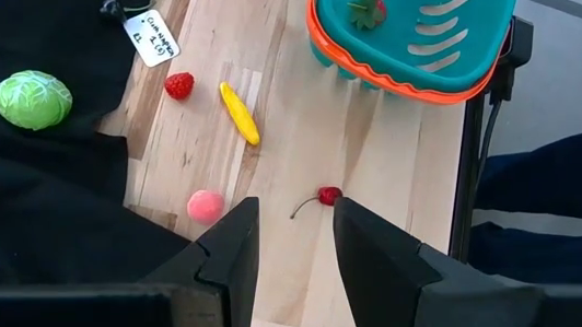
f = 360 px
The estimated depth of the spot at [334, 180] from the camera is 14 inches.
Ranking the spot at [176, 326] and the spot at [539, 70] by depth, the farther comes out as the spot at [539, 70].
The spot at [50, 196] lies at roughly 11 inches from the camera.
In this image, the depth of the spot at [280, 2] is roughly 14 inches.
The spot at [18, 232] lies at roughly 10 inches from the camera.
